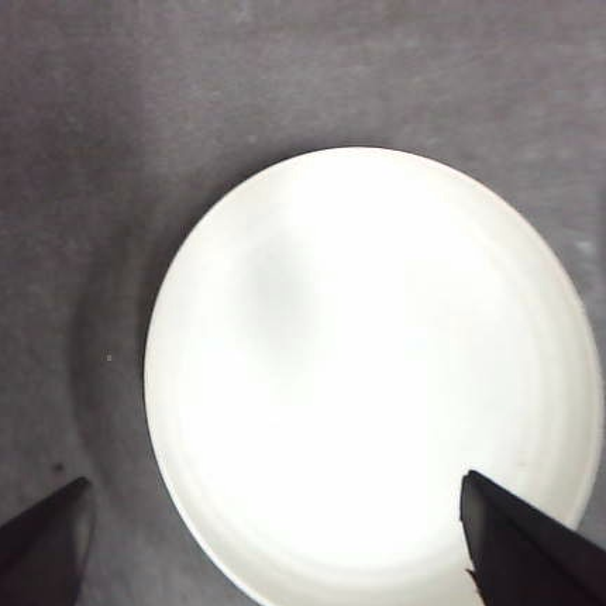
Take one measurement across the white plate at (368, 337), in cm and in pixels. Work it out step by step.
Physical size ~ 20.4 cm
Edges: (209, 553), (530, 227)
Size in pixels = sqrt((530 - 209)**2 + (553 - 227)**2) = 458 px
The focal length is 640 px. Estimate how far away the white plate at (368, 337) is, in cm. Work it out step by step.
Distance = focal length * physical size / size in pixels = 640 * 20.4 / 458 = 28.5 cm
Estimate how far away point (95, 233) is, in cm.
27.4
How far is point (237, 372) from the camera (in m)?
0.277
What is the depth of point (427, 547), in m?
0.280
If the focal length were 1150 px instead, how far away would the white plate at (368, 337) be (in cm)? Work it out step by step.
Distance = focal length * physical size / size in pixels = 1150 * 20.4 / 458 = 51.2 cm
